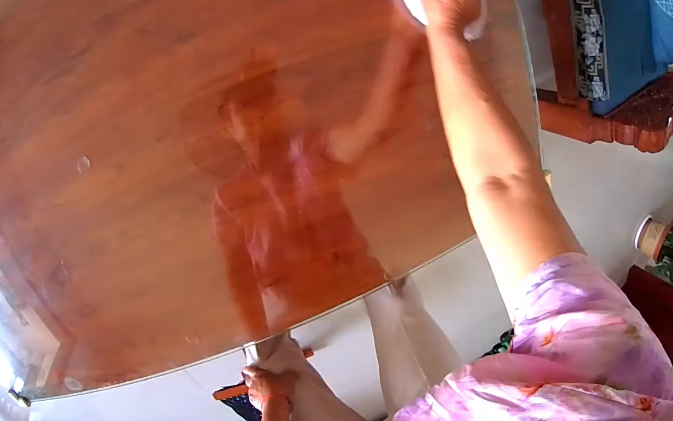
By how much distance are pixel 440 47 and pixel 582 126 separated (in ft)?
2.682

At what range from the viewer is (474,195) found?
0.314 meters

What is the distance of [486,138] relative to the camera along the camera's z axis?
304mm

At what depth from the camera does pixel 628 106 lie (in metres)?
0.741

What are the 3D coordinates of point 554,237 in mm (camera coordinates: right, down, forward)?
(175, 28, 232)

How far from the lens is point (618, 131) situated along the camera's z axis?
717mm

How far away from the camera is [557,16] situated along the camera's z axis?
694 mm

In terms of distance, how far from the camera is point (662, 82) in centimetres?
76.4

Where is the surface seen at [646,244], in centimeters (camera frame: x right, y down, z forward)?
(255.6, 41.8, 192.0)

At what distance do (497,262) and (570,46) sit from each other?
0.854 meters

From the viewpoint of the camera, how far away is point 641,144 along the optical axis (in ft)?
2.064

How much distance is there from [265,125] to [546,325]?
39.6 cm

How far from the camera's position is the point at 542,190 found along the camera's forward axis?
0.863 ft

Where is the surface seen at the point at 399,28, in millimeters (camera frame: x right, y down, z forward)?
(90, -275, 450)

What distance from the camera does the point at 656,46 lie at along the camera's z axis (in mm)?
676

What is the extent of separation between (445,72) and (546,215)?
0.205 metres
